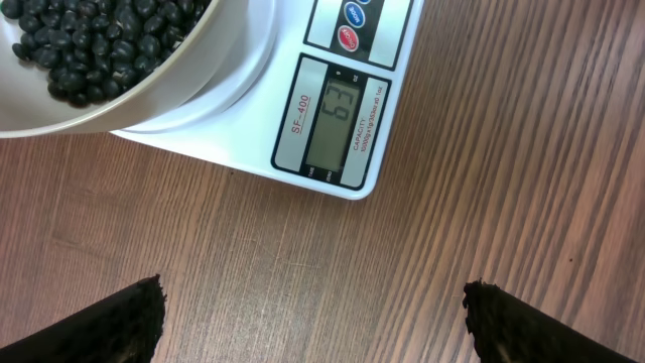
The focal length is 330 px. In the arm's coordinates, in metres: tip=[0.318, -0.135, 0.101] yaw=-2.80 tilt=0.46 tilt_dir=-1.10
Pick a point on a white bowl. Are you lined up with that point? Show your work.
White bowl: at (34, 115)
Where the gripper would land: (334, 236)
Gap right in the picture: about -0.133 m
Gap up in the picture: about 0.063 m
Picture right, in the arm's axes = (cos(yaw), sin(yaw)) = (cos(-2.80), sin(-2.80)) = (-0.942, -0.335)
Picture up, in the arm's axes = (-sin(yaw), cos(yaw)) = (0.335, -0.942)
Move = gap right * picture right + gap up * picture up = -0.133 * (-0.942, -0.335) + 0.063 * (0.335, -0.942) = (0.146, -0.015) m
Target = tip + move = (0.318, -0.135) + (0.146, -0.015) = (0.464, -0.150) m
Length of the move = sqrt(0.146^2 + (-0.015)^2) = 0.147 m
Lined up (within 0.02 m)? 0.147 >= 0.02, so no
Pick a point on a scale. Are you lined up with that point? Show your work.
Scale: at (287, 119)
Where the gripper would land: (334, 236)
Gap right in the picture: about -0.026 m
Gap up in the picture: about 0.070 m
Picture right, in the arm's axes = (cos(yaw), sin(yaw)) = (cos(-2.80), sin(-2.80)) = (-0.942, -0.335)
Picture up, in the arm's axes = (-sin(yaw), cos(yaw)) = (0.335, -0.942)
Move = gap right * picture right + gap up * picture up = -0.026 * (-0.942, -0.335) + 0.070 * (0.335, -0.942) = (0.048, -0.057) m
Target = tip + move = (0.318, -0.135) + (0.048, -0.057) = (0.366, -0.192) m
Length of the move = sqrt(0.048^2 + (-0.057)^2) = 0.075 m
Lined up (within 0.02 m)? 0.075 >= 0.02, so no
